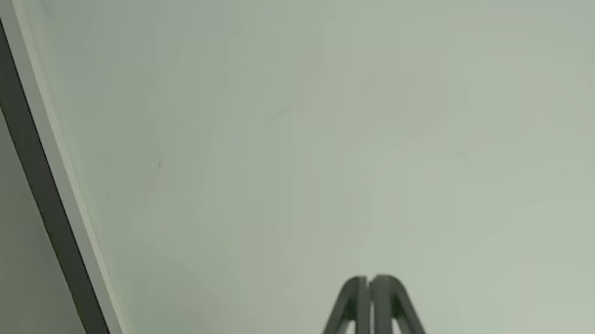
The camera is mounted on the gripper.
Tell me how far into the scene the spot at (51,189) sits, measured from the camera. [centimetres] Just the number.
73.6
So is the spot at (580,252) further from the camera than 29 centimetres, would you say? (Y/N)
Y.
Need the closer of the spot at (273,311) and the spot at (393,92) to the camera.
spot at (393,92)
Which one is deeper in the image, the spot at (531,146) or the spot at (182,262)?
spot at (182,262)
need distance the spot at (580,252) to the spot at (26,217)
[centimetres] Just the number.
81.9
Checking: how far is the spot at (182,262) from the spot at (531,146)? [centimetres] Just the number.
54.3
